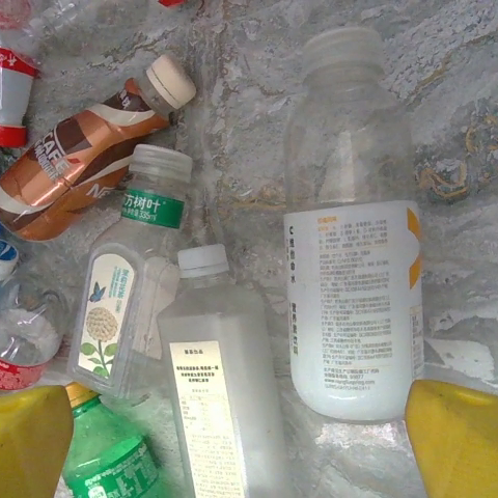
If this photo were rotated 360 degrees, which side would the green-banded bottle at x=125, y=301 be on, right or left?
left
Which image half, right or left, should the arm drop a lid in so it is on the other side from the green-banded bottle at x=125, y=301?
right
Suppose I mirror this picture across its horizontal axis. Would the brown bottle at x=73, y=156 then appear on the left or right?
left
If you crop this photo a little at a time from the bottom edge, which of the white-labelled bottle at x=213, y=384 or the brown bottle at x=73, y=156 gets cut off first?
the white-labelled bottle
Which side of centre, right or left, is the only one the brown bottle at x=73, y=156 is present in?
left
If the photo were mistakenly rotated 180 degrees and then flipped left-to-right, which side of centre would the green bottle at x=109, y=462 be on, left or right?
left
